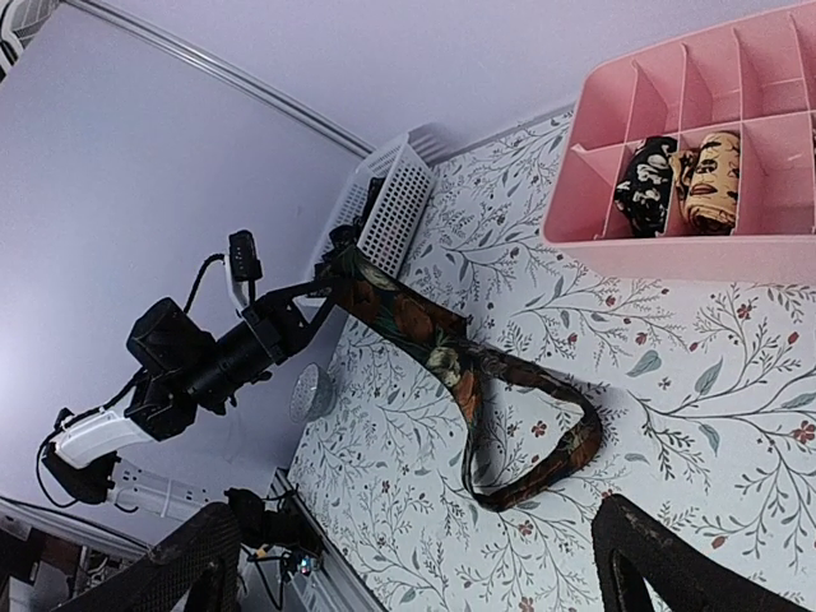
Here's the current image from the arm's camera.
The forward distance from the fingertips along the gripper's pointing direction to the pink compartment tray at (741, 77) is 24.8 centimetres.
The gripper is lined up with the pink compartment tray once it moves 27.7 centimetres to the right and 14.9 centimetres up.
